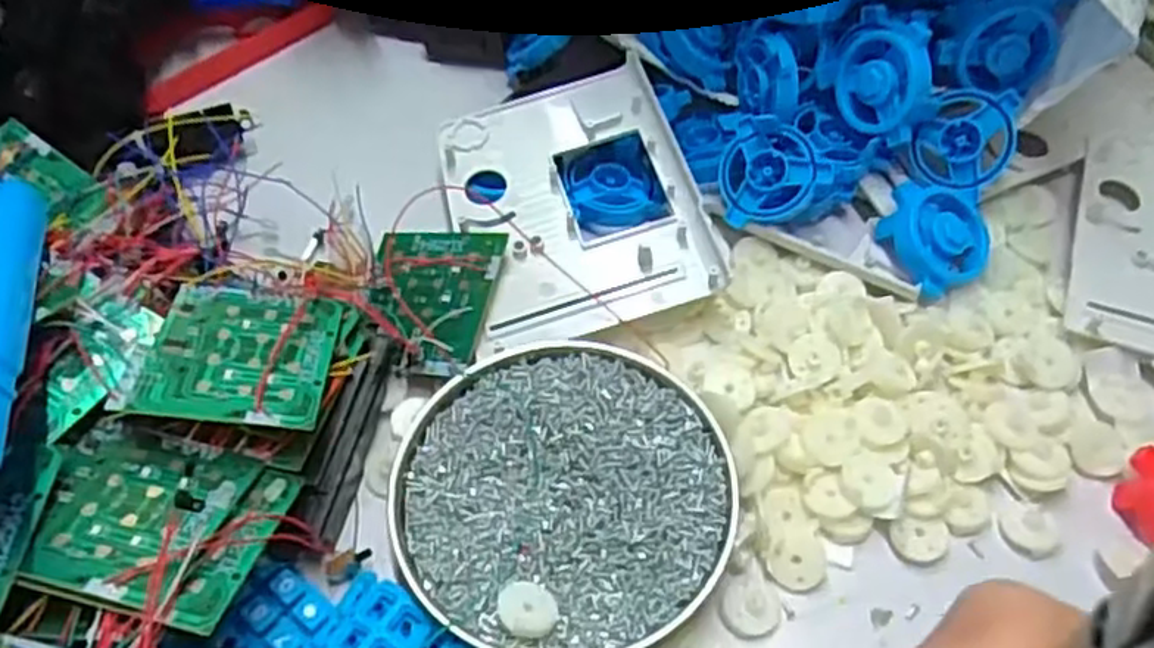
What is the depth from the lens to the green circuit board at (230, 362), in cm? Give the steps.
Edge pixels: (109, 398), (317, 419)
Actual size parallel to the image plane ~ 8.4 cm
Size in pixels = sqrt((317 - 109)**2 + (419 - 398)**2) = 209 px
Focal length ~ 910 px
Distance = focal length * actual size / size in pixels = 910 * 8.4 / 209 = 36.6 cm
